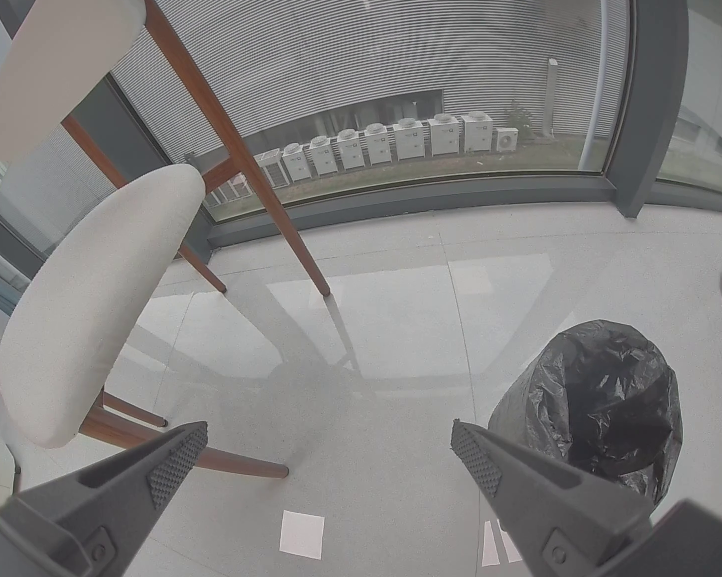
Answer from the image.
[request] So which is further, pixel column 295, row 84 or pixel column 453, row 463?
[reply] pixel column 295, row 84
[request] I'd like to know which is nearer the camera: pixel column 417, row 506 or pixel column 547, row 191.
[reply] pixel column 417, row 506
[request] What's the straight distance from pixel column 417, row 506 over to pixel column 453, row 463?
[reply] 9.4 cm
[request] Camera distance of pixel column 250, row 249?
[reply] 78.8 cm
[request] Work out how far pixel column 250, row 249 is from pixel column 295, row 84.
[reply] 50.2 cm
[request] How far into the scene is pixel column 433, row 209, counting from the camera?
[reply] 74.3 cm
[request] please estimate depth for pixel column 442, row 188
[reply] 73.1 cm
